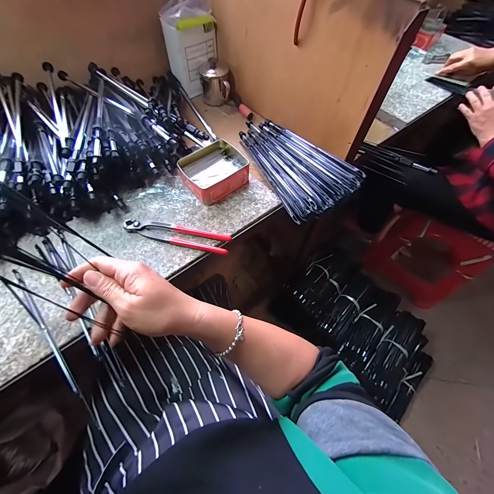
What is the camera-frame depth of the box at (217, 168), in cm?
50.6
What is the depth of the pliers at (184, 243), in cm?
44.8
